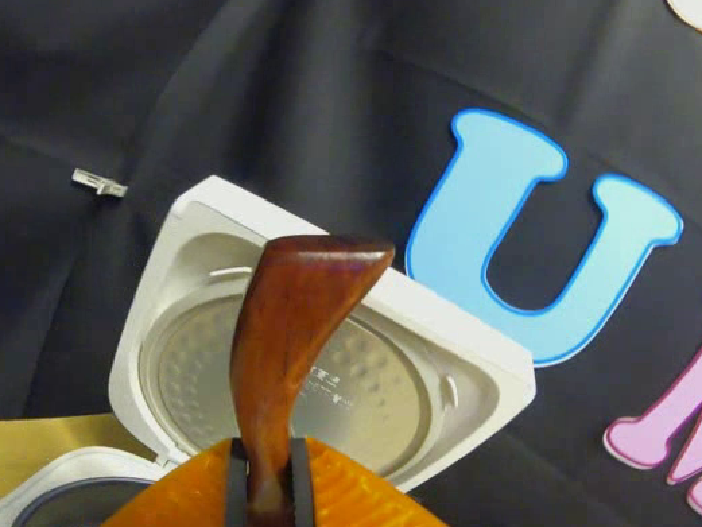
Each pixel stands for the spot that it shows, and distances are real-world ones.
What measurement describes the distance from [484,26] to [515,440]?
0.688 meters

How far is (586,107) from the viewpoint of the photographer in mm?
531

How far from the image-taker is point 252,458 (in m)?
0.114

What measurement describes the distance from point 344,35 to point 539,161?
38.1 centimetres

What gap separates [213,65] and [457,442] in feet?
2.494

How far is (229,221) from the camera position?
21.2 centimetres

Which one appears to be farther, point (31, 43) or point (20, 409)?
point (20, 409)

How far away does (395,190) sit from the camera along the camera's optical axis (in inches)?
24.07

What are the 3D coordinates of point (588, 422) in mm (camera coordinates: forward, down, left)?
(486, 242, -334)

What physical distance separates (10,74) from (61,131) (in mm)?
184

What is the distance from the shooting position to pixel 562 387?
51.0 cm

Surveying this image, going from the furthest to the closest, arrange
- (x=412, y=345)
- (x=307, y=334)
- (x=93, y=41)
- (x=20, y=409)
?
(x=20, y=409) → (x=93, y=41) → (x=412, y=345) → (x=307, y=334)

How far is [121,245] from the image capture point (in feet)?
2.337

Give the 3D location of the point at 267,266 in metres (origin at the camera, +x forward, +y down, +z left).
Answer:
(0.094, 0.001, 0.018)

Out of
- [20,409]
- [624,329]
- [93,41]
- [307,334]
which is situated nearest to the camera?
[307,334]

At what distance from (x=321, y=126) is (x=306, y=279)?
0.590m

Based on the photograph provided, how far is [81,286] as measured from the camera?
728 millimetres

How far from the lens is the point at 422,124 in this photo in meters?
0.599

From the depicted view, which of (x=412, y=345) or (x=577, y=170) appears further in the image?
(x=577, y=170)

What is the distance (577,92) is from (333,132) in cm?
39.0

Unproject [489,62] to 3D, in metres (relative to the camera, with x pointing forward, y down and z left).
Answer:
(0.568, -0.336, -0.227)

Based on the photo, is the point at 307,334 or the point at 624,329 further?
the point at 624,329

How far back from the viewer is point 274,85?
64.9 centimetres
